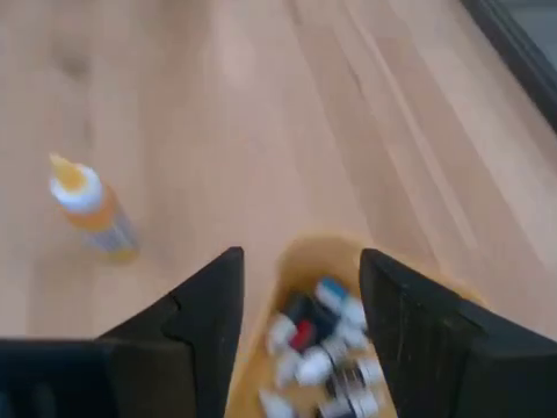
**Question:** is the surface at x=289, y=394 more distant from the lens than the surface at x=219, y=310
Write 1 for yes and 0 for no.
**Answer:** 1

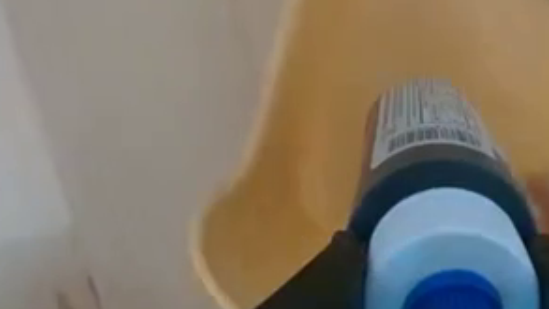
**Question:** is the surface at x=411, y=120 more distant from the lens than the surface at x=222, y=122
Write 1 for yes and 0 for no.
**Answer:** 0

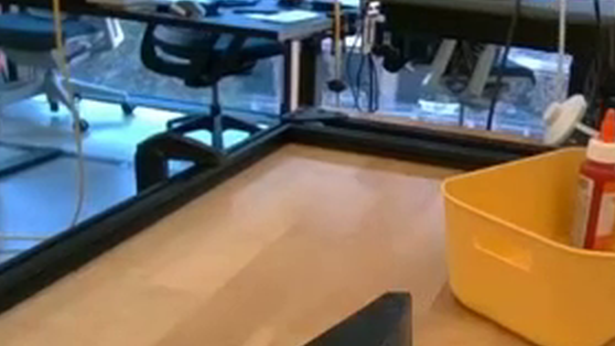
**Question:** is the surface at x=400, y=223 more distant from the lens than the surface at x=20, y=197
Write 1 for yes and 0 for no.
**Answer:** 0

